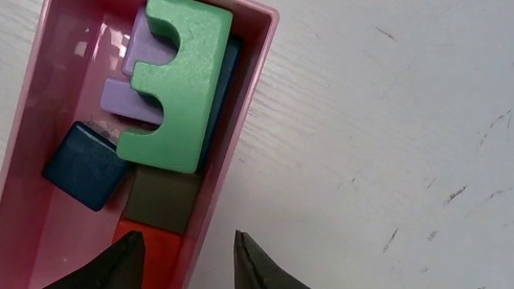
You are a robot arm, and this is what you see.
Which direction, left or right, would a camera pan that heads toward the pink box located at [43, 235]?
A) right
B) left

B

For a person standing where the camera is and facing the same way, which hand, left or right, is farther from the pink box located at [43, 235]?
A) right
B) left

A

